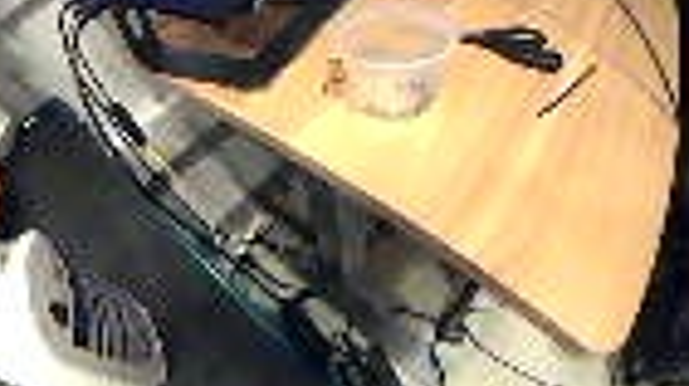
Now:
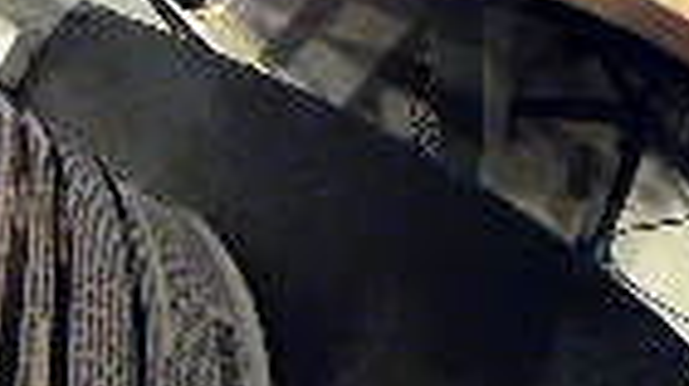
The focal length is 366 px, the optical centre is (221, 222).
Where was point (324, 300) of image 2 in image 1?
[176, 341]
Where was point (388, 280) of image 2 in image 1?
[200, 336]
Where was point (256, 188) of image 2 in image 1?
[155, 288]
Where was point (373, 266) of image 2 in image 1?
[196, 330]
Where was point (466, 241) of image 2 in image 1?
[231, 324]
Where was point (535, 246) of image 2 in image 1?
[256, 330]
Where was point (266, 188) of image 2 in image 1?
[160, 289]
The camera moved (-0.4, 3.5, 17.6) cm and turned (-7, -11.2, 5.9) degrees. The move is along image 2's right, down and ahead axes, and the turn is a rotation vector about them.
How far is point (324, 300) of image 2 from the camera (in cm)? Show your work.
Match in image 1: (176, 341)
Lens distortion: small
Corrected for the turn = (176, 341) rotated by (7, 11.2, -5.9) degrees = (258, 293)
Shift in x = 258 - 324 = -66 px
Pixels from centre = 258 - 221 = 37 px
Depth = (focal length × move right - pixels from centre × move ahead) / shift = (366 × (-0.4) - 37 × 17.6) / (-66) = (-146.4 - 651.2) / (-66) = -797.6 / (-66) = 12.1 cm
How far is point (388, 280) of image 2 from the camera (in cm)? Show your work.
Match in image 1: (200, 336)
Lens distortion: too large to triangulate
Estimated depth ≈ 10.3 cm
